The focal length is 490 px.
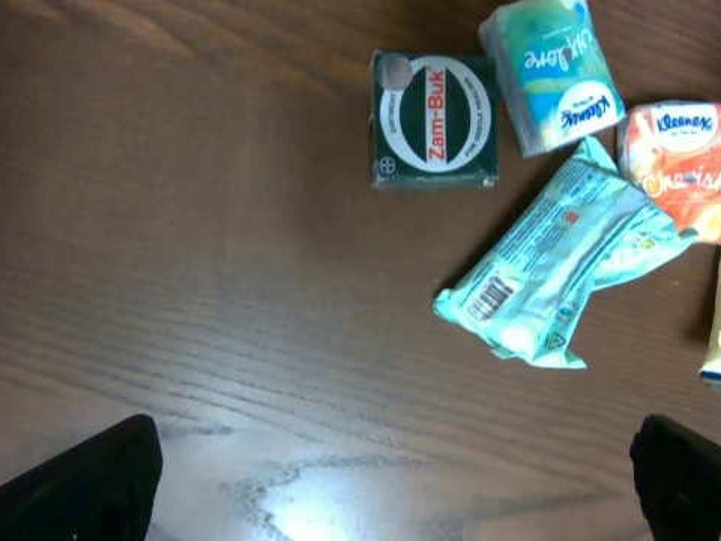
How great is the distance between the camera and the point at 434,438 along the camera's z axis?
266 mm

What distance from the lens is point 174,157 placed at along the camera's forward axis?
253 mm

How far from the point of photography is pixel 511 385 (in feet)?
0.880

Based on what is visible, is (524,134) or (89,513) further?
(524,134)

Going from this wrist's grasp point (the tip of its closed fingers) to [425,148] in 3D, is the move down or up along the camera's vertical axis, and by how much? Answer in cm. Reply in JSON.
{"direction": "up", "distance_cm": 9.4}

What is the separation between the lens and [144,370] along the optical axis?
25.5cm

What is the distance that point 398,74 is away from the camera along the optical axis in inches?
9.21

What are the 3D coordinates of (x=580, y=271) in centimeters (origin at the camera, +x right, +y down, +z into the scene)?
(10.7, 0.0, 23.0)

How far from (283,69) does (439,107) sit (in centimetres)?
8.4

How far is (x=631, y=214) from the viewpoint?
230mm

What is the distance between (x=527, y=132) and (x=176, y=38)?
18.3 cm

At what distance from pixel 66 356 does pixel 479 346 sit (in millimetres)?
213

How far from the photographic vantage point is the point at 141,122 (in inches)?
9.90

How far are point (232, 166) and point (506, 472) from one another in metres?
0.224

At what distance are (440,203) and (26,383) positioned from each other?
228 mm

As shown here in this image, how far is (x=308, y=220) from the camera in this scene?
258mm

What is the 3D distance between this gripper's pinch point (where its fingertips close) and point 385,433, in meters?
0.178

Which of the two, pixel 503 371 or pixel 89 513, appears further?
pixel 503 371

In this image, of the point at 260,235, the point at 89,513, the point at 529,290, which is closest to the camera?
the point at 89,513

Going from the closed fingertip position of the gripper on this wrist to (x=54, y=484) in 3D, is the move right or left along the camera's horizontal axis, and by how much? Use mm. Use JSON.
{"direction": "left", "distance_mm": 50}

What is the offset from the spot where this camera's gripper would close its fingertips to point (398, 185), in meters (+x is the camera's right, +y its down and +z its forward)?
(0.014, -0.076, 0.148)

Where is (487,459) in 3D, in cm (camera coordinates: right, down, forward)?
(7.1, 10.6, 26.8)

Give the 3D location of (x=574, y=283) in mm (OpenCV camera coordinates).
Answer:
(104, 6, 229)

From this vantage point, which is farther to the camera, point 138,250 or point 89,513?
point 138,250

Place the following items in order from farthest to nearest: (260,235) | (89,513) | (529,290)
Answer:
(260,235) > (529,290) > (89,513)

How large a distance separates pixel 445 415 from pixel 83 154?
0.755ft

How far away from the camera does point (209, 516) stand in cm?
25.9
